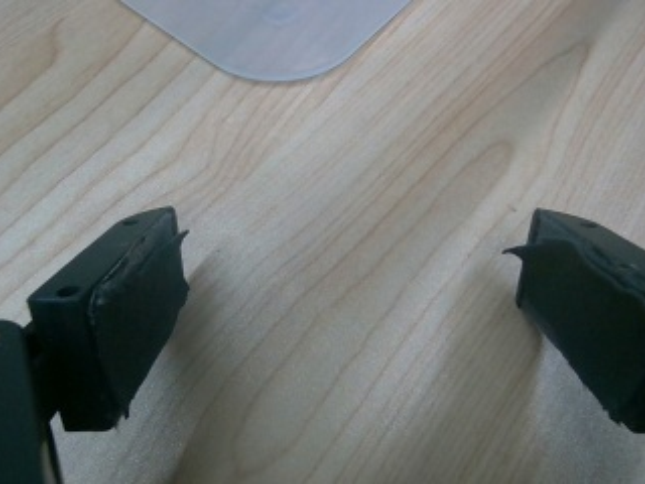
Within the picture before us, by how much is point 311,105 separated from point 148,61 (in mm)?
52

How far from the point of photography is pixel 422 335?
0.099m

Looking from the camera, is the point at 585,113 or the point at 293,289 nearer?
the point at 293,289

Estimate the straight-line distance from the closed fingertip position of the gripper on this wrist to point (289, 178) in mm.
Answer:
26

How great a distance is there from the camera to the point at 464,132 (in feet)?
0.399

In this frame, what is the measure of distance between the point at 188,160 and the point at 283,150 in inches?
1.00

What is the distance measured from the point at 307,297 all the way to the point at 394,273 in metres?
0.021

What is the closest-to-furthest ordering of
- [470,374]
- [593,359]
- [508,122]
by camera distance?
[593,359], [470,374], [508,122]

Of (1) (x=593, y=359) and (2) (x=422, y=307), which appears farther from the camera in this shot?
(2) (x=422, y=307)

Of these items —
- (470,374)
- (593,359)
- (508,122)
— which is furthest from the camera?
(508,122)

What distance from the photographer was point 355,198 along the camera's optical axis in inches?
4.43

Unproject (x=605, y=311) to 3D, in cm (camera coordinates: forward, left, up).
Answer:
(6.9, -4.4, -1.1)

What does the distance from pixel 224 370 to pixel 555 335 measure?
0.067m

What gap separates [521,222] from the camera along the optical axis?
0.111m

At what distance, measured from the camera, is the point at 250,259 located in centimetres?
10.6

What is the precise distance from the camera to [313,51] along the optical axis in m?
0.132

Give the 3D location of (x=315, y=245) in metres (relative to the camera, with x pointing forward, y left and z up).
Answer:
(0.107, 0.002, -0.001)

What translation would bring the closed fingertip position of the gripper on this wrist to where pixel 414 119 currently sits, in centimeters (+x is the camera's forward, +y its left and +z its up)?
(1.1, -1.7, 3.6)

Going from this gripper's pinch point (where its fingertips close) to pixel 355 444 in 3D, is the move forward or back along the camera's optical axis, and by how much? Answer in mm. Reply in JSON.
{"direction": "back", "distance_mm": 22}

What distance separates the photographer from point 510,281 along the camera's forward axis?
10.5 centimetres

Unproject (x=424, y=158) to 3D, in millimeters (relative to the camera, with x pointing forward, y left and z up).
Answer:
(118, -27, 22)

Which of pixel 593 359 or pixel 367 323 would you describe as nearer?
pixel 593 359

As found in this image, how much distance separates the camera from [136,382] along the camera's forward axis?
72 millimetres

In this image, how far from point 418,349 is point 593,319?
37 mm

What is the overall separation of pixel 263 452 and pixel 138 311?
0.131 ft

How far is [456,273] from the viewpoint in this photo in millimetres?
105

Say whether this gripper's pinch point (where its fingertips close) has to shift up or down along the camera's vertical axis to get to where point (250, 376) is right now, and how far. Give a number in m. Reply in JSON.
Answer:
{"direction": "down", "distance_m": 0.027}
